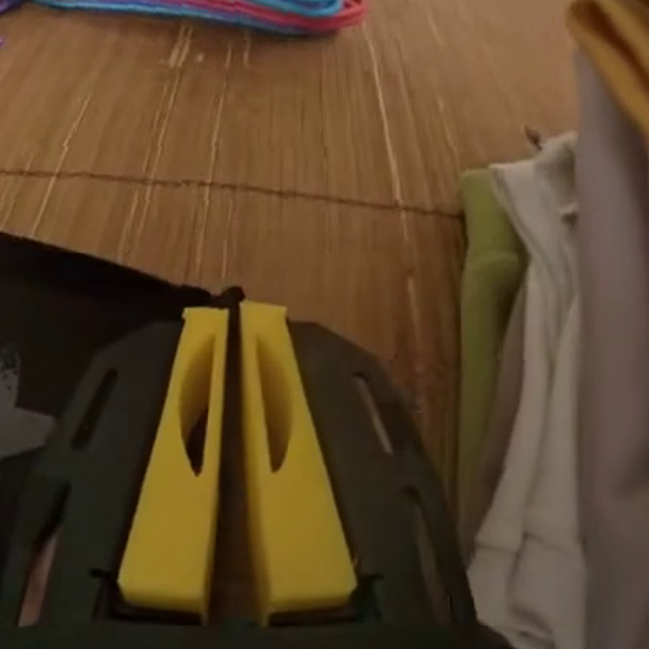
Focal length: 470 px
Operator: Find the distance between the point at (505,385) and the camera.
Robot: It's roughly 192 mm from the lens.
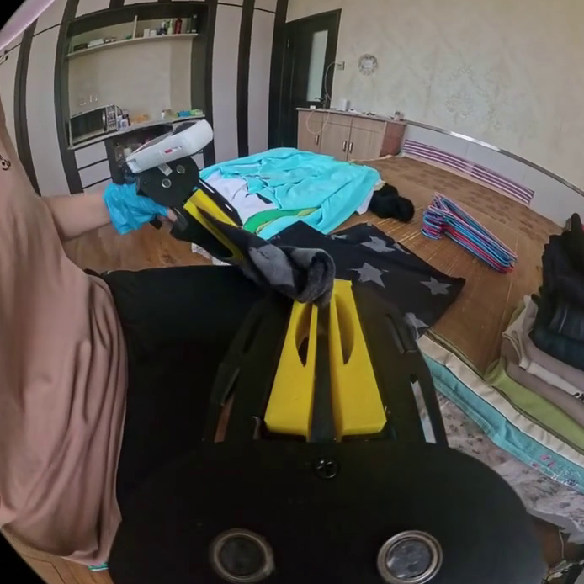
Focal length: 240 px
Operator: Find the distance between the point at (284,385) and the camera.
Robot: It's roughly 71 mm from the lens.
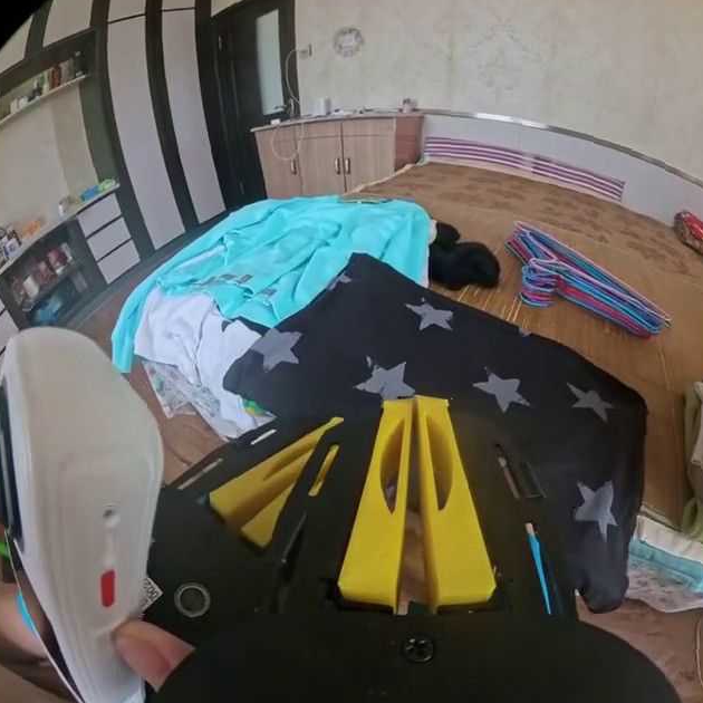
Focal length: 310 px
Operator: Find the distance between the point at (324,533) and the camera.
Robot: It's roughly 65 mm from the lens.
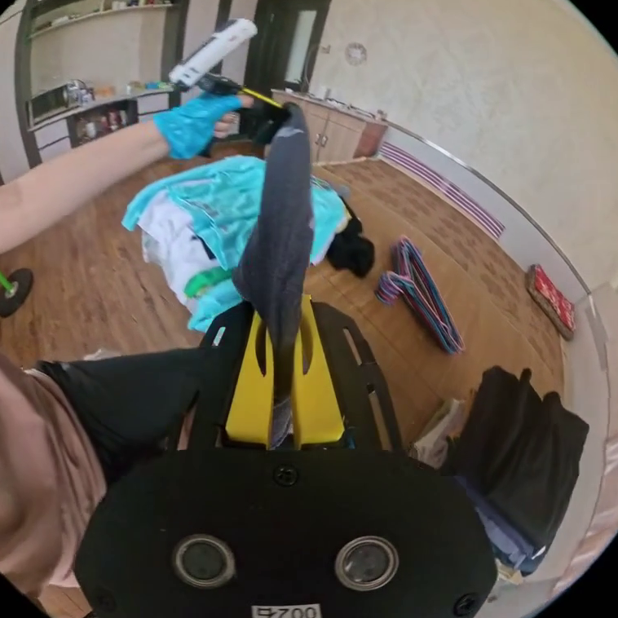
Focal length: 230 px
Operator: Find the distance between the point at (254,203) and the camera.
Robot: It's roughly 779 mm from the lens.
